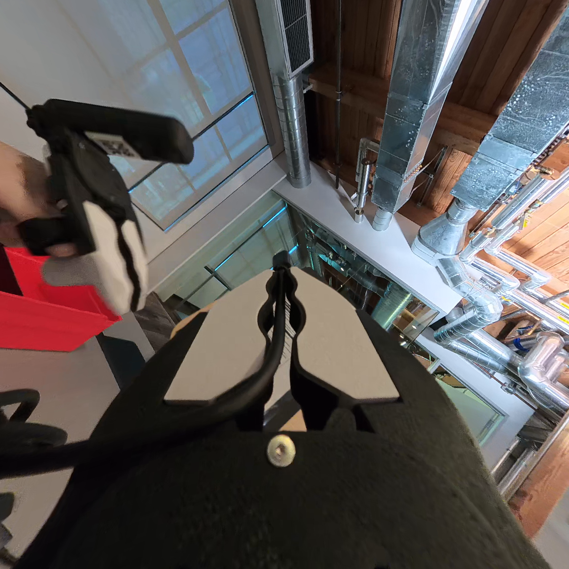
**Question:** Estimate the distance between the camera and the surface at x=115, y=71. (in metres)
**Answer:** 2.10 meters

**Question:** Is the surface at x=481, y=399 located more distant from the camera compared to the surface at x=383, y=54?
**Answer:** Yep

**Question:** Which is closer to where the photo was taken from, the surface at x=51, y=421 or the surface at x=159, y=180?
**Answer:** The surface at x=51, y=421

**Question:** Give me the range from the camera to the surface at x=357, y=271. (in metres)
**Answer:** 4.48 meters

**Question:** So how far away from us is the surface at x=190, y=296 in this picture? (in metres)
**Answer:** 4.19 meters

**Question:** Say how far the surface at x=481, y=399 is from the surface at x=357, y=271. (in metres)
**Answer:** 2.57 meters

